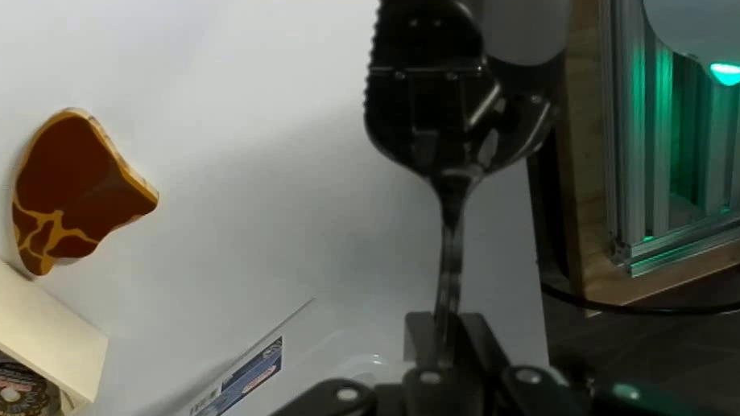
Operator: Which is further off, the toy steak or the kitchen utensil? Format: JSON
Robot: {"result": "toy steak"}
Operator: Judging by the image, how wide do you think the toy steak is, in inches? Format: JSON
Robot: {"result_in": 2.7}
